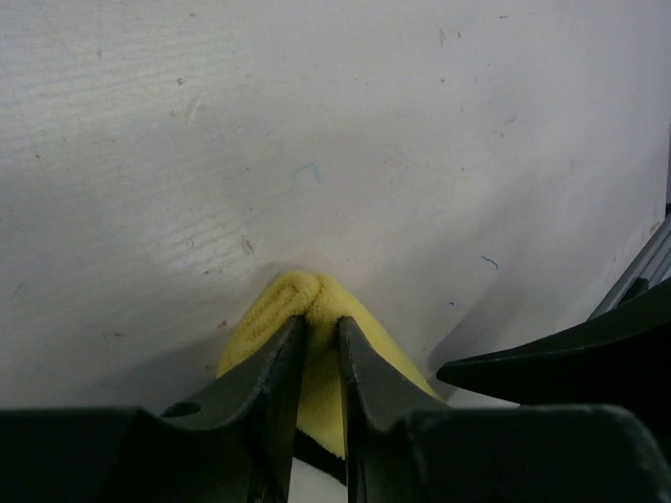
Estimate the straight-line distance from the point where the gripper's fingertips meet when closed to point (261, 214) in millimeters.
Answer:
44

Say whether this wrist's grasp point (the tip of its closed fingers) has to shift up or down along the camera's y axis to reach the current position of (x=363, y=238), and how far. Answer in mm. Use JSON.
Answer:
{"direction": "up", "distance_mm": 32}

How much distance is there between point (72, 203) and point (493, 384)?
0.644ft

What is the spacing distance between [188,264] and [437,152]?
0.448 feet

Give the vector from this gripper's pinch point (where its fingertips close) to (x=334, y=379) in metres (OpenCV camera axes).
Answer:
(0.005, 0.024, 0.011)

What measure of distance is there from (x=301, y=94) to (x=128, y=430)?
0.140 metres

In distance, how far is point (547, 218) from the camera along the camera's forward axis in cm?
30.5

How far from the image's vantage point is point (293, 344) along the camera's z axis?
118 mm

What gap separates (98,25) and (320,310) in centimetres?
10.9

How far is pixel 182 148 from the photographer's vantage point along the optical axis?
0.126m

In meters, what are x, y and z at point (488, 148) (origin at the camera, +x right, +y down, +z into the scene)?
(0.085, -0.063, 0.239)

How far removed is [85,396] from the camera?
117 mm

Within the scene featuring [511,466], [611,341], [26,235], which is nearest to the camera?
[511,466]

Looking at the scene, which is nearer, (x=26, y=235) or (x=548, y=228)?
(x=26, y=235)

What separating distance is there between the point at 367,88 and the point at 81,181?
11.4 cm

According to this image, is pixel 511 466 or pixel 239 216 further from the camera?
pixel 239 216

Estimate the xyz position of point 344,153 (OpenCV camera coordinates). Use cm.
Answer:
(0.1, -4.2, 16.8)

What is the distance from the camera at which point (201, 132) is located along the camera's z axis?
0.129m

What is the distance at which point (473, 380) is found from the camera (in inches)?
8.31

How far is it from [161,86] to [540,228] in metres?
0.270

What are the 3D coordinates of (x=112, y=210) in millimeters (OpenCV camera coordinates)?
(-65, -13, 115)

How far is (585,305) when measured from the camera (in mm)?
387

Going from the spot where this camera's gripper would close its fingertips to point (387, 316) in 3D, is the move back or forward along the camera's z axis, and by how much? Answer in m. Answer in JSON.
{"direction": "forward", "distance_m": 0.051}

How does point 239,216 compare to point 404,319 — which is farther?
point 404,319

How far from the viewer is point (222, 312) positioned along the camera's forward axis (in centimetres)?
14.2

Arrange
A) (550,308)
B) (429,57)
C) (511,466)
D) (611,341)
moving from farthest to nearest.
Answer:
(550,308), (429,57), (611,341), (511,466)

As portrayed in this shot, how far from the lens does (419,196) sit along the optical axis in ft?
0.667
